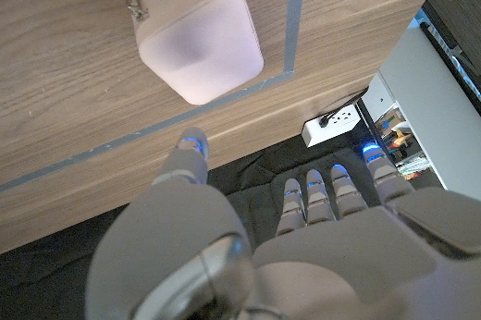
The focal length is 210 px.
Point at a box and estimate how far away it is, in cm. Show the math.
Location: (202, 43)
Opposite edges: (140, 54), (254, 30)
Apparent span = √((254 - 140)² + (54 - 30)²) = 116 px
Physical span ≈ 9.7 cm
Distance = focal length × physical span / apparent span = 210 × 9.7 / 116 = 17.6 cm
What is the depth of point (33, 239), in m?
0.538
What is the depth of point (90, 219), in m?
0.645
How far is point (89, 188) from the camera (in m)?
0.419
